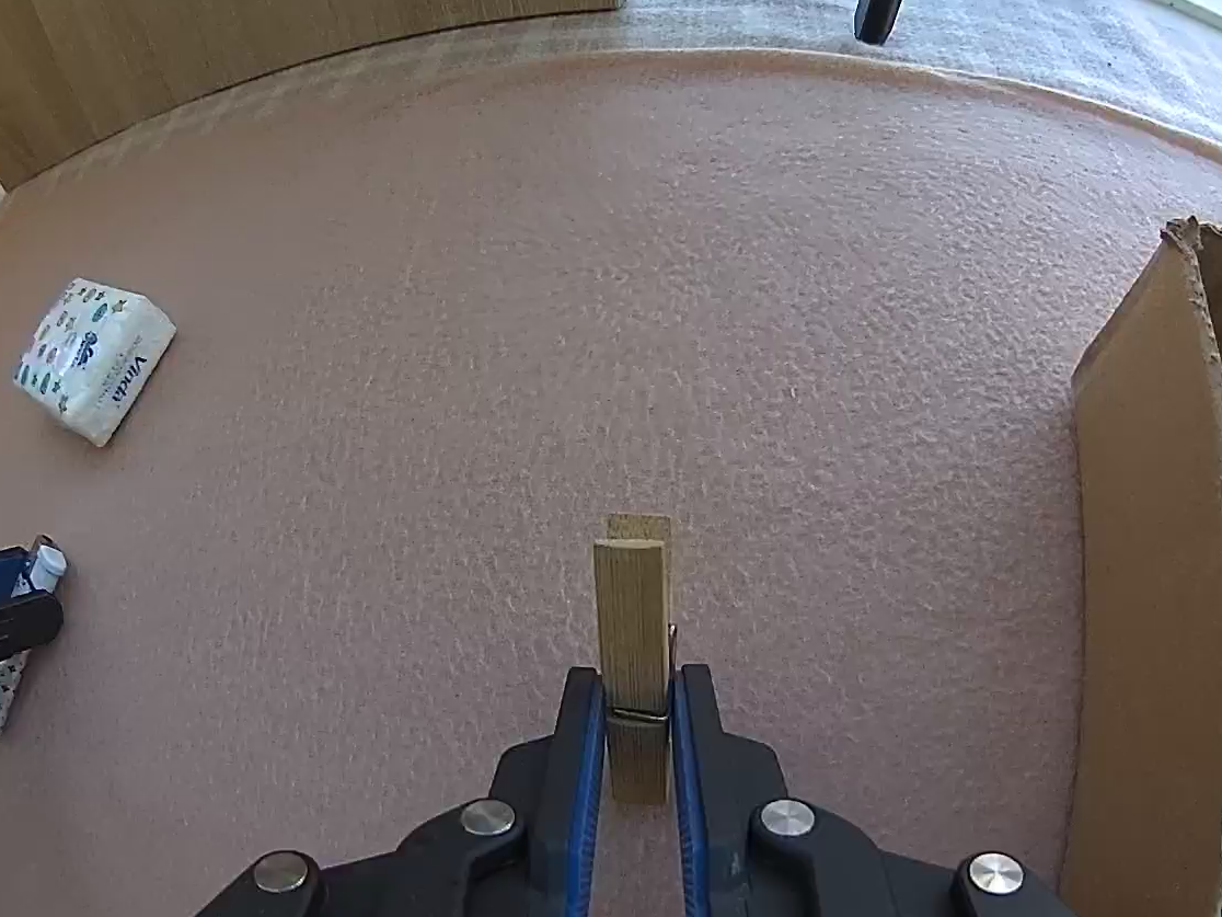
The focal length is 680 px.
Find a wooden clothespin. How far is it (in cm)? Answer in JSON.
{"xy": [631, 608], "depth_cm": 10.7}
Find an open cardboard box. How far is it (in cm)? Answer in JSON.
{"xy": [1159, 519], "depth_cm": 9.8}
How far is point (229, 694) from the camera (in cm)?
15.4
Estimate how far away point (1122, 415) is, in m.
0.12
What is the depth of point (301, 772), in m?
0.14
